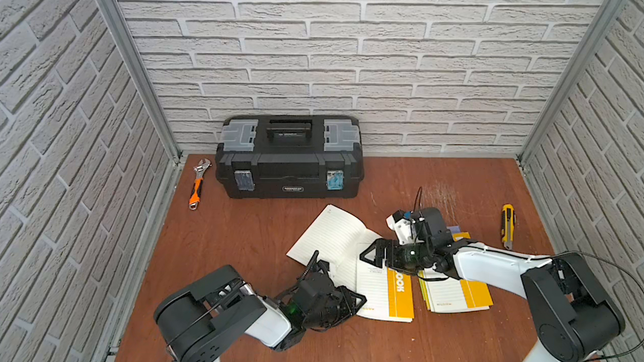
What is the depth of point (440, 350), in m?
0.844
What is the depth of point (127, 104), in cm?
98.7
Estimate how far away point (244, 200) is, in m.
1.107
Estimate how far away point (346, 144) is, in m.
1.010
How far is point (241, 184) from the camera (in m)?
1.025
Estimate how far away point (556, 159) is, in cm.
110.6
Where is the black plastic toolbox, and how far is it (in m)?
(258, 156), 0.980 m
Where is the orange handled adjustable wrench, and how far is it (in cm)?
(195, 193), 110.9 cm
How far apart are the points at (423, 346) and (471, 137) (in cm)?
70.3
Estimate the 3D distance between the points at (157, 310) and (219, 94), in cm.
75.7
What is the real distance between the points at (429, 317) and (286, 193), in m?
0.510
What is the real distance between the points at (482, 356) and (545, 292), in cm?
43.0
